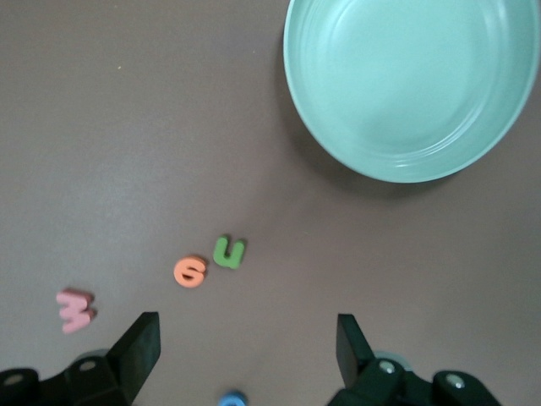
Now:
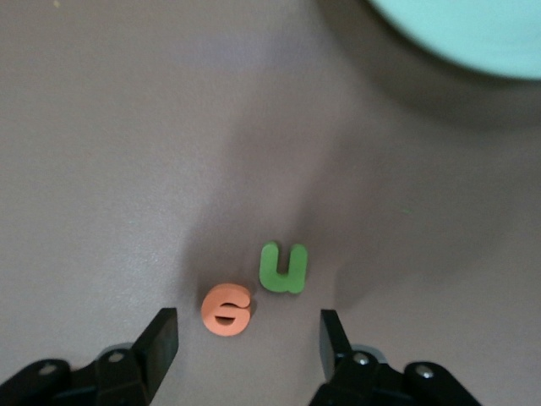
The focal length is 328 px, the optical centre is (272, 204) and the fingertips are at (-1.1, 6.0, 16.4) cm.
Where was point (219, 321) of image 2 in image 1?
[184, 277]
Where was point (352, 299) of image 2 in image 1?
[268, 277]
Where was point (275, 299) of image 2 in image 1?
[221, 270]
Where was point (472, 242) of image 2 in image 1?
[342, 256]
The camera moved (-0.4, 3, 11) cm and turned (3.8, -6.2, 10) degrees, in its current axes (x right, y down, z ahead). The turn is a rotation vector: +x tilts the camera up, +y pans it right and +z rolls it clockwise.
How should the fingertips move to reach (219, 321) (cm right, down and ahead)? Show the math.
In image 1: (184, 277)
Lens distortion: small, but the parallax is too slight for a reliable depth
Estimated depth ≈ 17.2 cm
Right of the camera = (x - centre x) × depth / focal length = (219 - 272) × 17.2 / 328 = -2.8 cm
Down from the camera = (y - centre y) × depth / focal length = (321 - 204) × 17.2 / 328 = 6.1 cm
From the fingertips = (right, down, depth) - fingertips = (-2.8, 6.1, 17.2) - (-1.1, 6.0, 16.4) = (-1.7, 0.1, 0.8) cm
Is that point where the fingertips would close? maybe
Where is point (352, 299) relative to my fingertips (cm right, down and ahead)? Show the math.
In image 1: (268, 277)
Lens distortion: small, but the parallax is too slight for a reliable depth
Estimated depth ≈ 17.3 cm
Right of the camera = (x - centre x) × depth / focal length = (352 - 272) × 17.3 / 328 = 4.2 cm
Down from the camera = (y - centre y) × depth / focal length = (299 - 204) × 17.3 / 328 = 5.0 cm
From the fingertips = (right, down, depth) - fingertips = (4.2, 5.0, 17.3) - (-1.1, 6.0, 16.4) = (5.3, -1.0, 0.9) cm
Is that point where the fingertips would close? no
